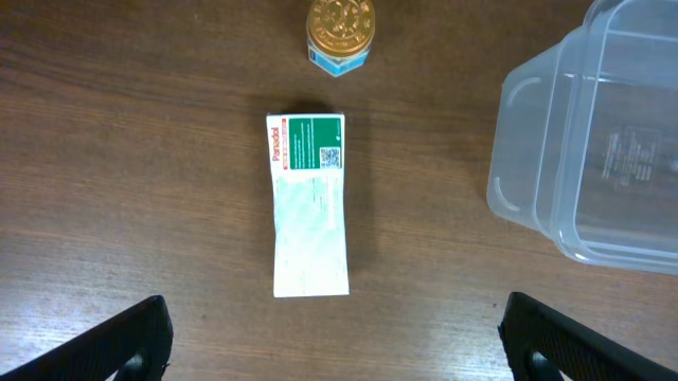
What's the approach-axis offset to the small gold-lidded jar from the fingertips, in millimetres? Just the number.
150
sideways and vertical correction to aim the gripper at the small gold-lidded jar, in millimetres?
right: 1, up: 72
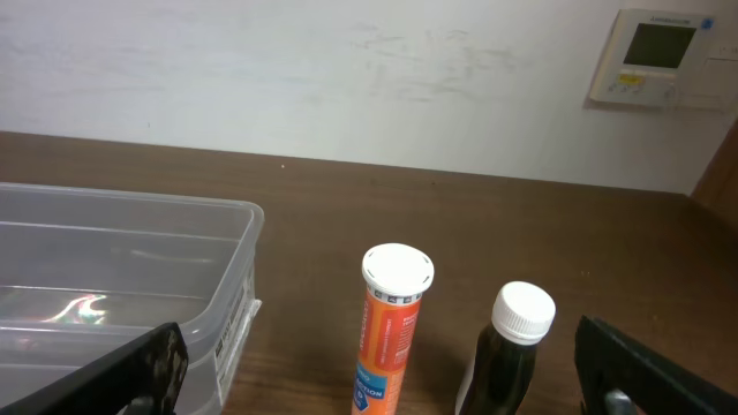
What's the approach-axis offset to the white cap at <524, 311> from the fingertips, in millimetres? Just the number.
77
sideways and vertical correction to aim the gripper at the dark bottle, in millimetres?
right: 72, down: 96
